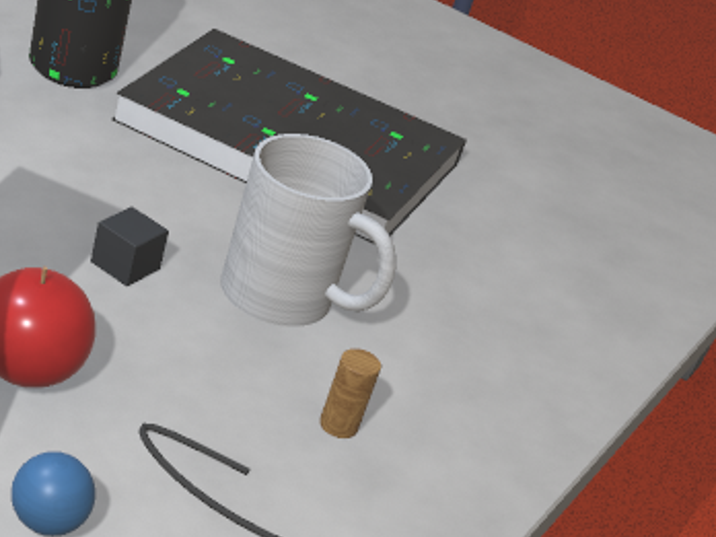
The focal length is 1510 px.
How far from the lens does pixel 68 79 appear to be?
1.109 metres

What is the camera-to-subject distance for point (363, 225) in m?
0.914

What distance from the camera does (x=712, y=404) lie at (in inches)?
92.59

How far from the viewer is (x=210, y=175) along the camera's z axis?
3.511 ft

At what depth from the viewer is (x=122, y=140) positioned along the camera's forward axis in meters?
1.077

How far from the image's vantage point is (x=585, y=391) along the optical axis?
0.978m

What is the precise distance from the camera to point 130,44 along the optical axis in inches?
47.22
